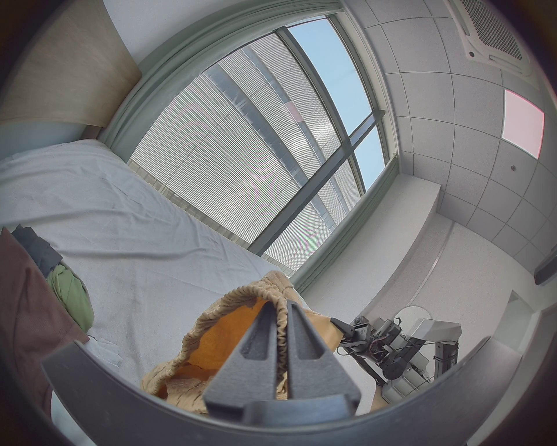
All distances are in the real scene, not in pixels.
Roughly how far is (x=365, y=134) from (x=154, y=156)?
2.21 m

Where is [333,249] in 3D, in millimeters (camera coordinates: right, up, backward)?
(763, -355, -1982)

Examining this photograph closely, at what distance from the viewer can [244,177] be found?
48.68 inches

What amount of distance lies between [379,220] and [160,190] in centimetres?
270.6

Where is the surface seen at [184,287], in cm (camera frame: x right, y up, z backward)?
(-31.2, -21.4, -43.1)

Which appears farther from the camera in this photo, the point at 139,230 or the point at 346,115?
the point at 346,115

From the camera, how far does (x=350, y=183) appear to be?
189.5 centimetres

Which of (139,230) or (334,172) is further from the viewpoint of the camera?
(334,172)

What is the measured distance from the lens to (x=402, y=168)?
213.0 centimetres

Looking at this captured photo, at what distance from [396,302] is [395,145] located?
99.64 inches

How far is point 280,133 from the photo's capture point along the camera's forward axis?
4.016 feet

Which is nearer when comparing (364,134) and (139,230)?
(139,230)

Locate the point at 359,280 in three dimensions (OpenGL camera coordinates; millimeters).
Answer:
(1089, -775, -1806)

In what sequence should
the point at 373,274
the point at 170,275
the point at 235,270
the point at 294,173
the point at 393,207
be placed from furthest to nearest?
the point at 393,207 > the point at 373,274 > the point at 294,173 > the point at 235,270 > the point at 170,275

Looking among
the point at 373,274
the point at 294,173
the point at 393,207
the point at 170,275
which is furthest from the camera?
the point at 393,207

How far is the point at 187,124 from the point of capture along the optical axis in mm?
836

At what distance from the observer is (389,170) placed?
6.606 ft

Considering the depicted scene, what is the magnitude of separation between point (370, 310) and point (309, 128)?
2.79 meters

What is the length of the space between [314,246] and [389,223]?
123.5cm

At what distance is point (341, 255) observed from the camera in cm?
214.1

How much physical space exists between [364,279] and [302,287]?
85.3 centimetres

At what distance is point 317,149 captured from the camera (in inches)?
59.08

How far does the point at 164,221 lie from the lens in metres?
0.63
